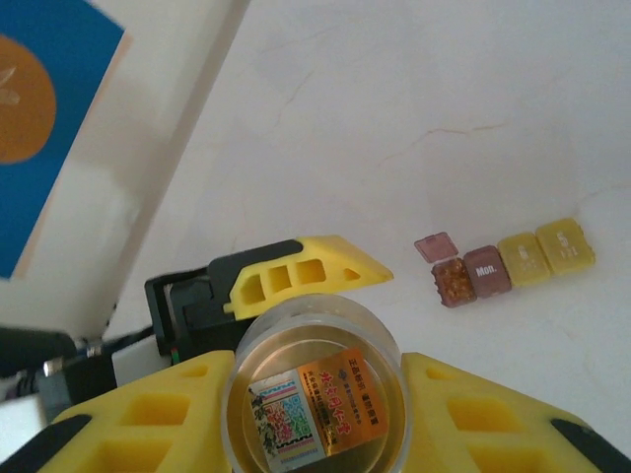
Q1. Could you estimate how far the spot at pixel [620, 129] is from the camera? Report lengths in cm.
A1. 31.4cm

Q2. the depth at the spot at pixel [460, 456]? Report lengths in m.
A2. 0.055m

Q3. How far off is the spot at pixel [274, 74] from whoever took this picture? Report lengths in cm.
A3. 57.3cm

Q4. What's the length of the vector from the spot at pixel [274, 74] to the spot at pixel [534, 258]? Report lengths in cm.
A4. 44.1cm

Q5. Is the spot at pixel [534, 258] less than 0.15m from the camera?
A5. No

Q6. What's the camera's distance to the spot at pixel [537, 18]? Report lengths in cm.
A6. 38.0cm

